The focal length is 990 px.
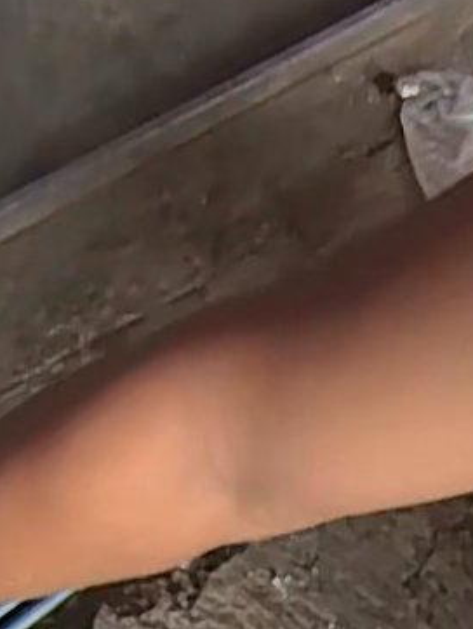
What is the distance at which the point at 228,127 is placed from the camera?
90.4 cm

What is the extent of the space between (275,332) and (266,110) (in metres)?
0.671

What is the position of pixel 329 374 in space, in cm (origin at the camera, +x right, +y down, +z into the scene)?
(2.4, 1.6, 26.1)

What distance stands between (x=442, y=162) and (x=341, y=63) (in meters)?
0.154

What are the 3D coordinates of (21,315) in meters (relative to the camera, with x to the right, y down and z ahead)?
(-0.168, 0.001, 0.776)

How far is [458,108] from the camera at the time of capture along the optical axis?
92.7 cm

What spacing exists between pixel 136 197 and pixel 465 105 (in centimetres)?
30.6

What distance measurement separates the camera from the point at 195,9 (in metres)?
1.128

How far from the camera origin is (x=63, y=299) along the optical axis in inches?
31.01

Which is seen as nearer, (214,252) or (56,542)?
(56,542)

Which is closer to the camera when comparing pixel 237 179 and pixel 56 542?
pixel 56 542

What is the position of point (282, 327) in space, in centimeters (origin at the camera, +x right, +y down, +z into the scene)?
(1.3, 0.4, 28.2)

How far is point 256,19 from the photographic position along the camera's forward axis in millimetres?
1163

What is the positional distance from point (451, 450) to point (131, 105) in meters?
0.815

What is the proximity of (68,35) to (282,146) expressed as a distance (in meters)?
0.297

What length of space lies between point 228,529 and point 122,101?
0.751 metres

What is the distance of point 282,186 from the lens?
0.874m

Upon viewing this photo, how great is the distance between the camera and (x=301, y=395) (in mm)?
267

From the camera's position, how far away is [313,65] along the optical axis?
3.161ft

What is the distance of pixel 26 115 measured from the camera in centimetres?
97.5
